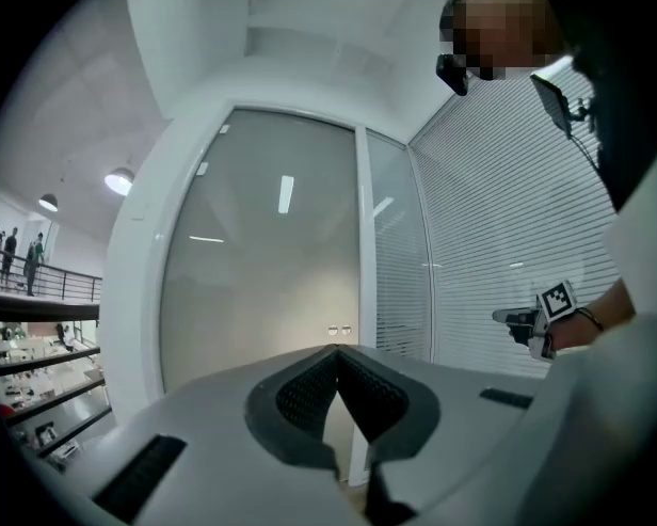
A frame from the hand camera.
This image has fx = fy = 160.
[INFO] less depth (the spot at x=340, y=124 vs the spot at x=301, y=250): The spot at x=301, y=250.
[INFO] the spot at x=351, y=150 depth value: 896 mm.
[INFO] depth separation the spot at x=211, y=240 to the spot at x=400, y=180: 373 mm.
